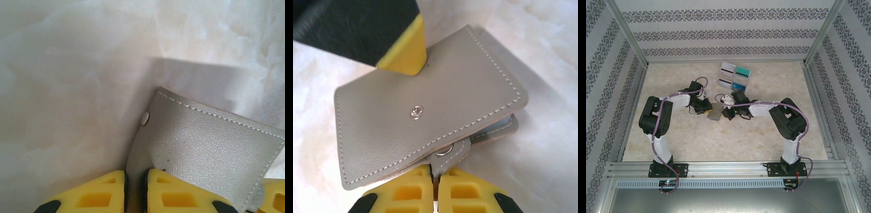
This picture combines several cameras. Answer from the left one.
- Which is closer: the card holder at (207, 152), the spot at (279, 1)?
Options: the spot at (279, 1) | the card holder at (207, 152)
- the card holder at (207, 152)
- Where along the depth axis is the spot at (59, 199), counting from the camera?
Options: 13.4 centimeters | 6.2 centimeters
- 6.2 centimeters
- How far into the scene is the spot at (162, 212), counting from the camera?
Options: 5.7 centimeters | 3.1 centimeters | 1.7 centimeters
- 5.7 centimeters
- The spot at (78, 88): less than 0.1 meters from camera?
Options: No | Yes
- Yes
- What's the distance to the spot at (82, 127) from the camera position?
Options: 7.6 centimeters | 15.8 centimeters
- 7.6 centimeters
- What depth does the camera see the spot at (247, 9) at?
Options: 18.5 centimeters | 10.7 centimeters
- 10.7 centimeters
